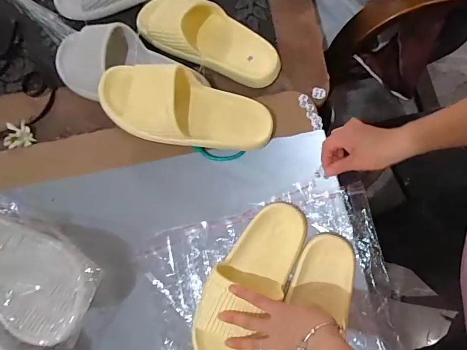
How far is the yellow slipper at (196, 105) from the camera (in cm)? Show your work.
Edge pixels: (99, 96), (272, 115)
Actual size parallel to the image plane ≈ 25.8 cm
Size in the image = sqrt((272 - 99)^2 + (115 - 96)^2) = 174 px
Focal length ≈ 350 px
Distance = focal length * actual size / size in the image = 350 * 25.8 / 174 = 51.9 cm
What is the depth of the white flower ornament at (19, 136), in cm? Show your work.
Edge pixels: (2, 140), (36, 140)
Actual size parallel to the image plane ≈ 5.3 cm
Size in the image = 36 - 2 = 34 px
Distance = focal length * actual size / size in the image = 350 * 5.3 / 34 = 54.6 cm
